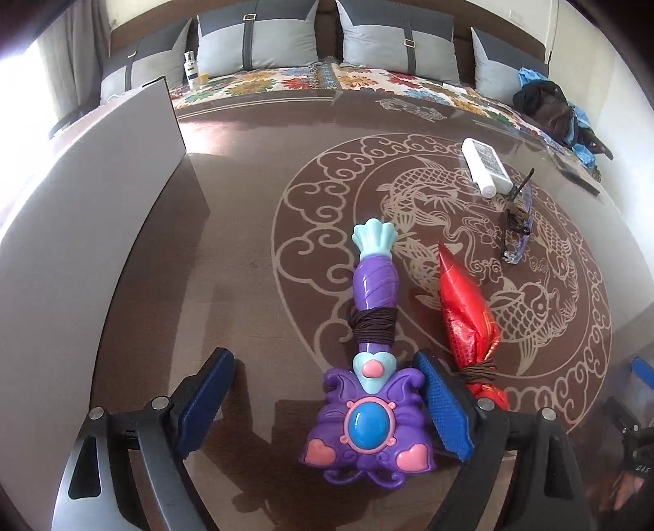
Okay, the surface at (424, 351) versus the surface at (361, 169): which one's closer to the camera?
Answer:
the surface at (424, 351)
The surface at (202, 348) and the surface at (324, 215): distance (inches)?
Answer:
4.6 in
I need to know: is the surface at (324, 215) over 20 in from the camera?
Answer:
no
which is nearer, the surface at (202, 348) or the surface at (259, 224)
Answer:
the surface at (202, 348)
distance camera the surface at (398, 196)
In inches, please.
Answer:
7.4 in
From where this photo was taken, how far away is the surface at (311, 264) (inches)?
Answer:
6.0 in
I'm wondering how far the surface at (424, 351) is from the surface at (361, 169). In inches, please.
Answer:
6.5 in
